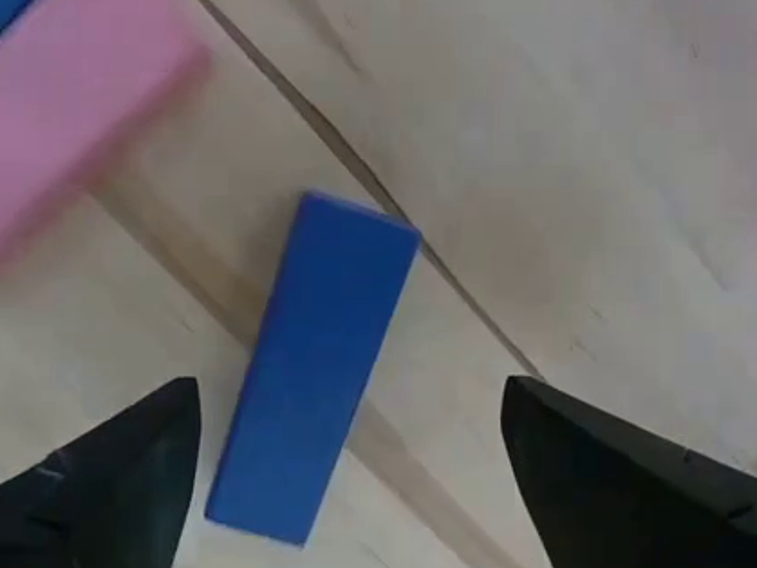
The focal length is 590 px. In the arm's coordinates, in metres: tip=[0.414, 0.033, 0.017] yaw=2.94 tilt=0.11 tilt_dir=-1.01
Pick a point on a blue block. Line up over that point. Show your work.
Blue block: pixel (313, 364)
Where the gripper would land: (364, 378)
Offset right in the image ≈ -0.011 m
Offset up in the image ≈ 0.003 m
Image right, in the arm's axes = (cos(yaw), sin(yaw)) = (cos(2.94), sin(2.94)) = (-0.980, 0.200)
Image up, in the arm's axes = (-sin(yaw), cos(yaw)) = (-0.200, -0.980)
Move = offset right × image right + offset up × image up = -0.011 × (-0.980, 0.200) + 0.003 × (-0.200, -0.980) = (0.010, -0.005) m
New position = tip + move = (0.414, 0.033) + (0.010, -0.005) = (0.424, 0.028) m
Length of the move = √(0.010² + (-0.005)²) = 0.011 m
Already lined up (within 0.02 m)? 0.011 < 0.02, so yes
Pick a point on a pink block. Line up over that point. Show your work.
Pink block: pixel (24, 149)
Where the gripper would land: (364, 378)
Offset right in the image ≈ -0.065 m
Offset up in the image ≈ 0.046 m
Image right, in the arm's axes = (cos(yaw), sin(yaw)) = (cos(2.94), sin(2.94)) = (-0.980, 0.200)
Image up, in the arm's axes = (-sin(yaw), cos(yaw)) = (-0.200, -0.980)
Move = offset right × image right + offset up × image up = -0.065 × (-0.980, 0.200) + 0.046 × (-0.200, -0.980) = (0.055, -0.058) m
New position = tip + move = (0.414, 0.033) + (0.055, -0.058) = (0.469, -0.025) m
Length of the move = √(0.055² + (-0.058)²) = 0.080 m
Already lined up (within 0.02 m)? 0.080 ≥ 0.02, so no
